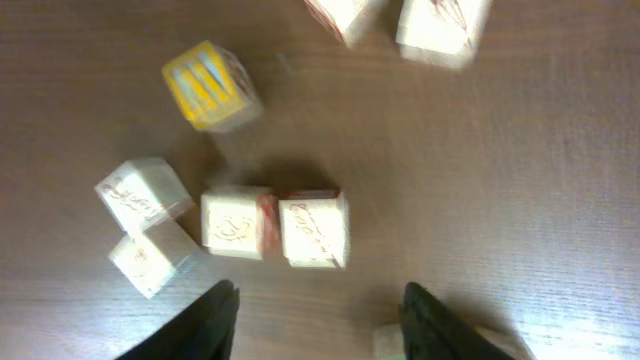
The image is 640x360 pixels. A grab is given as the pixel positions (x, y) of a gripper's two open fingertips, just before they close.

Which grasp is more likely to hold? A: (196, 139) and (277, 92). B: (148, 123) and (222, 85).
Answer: A

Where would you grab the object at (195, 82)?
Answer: [[161, 81], [285, 110]]

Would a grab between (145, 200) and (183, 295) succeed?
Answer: No

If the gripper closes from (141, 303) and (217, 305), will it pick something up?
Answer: No

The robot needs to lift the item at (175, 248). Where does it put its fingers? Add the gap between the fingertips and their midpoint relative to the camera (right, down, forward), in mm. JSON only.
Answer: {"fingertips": [[111, 231], [210, 226]], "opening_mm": 71, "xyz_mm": [-99, 31, 203]}

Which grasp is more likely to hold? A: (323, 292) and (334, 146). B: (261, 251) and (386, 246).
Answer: A

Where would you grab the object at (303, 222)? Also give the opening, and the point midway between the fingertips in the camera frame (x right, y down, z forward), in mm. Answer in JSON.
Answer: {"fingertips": [[318, 156], [320, 283]], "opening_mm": 73, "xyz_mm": [1, 24, 183]}

